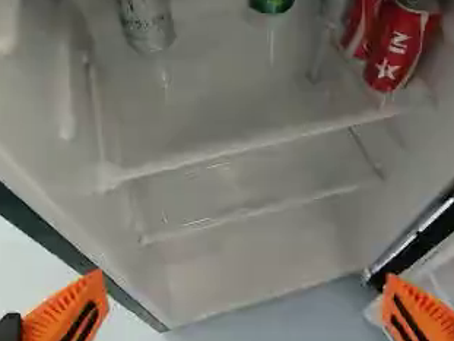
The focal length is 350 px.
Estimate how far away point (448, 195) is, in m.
0.452
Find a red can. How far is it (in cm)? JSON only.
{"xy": [408, 24], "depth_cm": 34.5}
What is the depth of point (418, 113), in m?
0.446
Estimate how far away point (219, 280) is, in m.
0.694
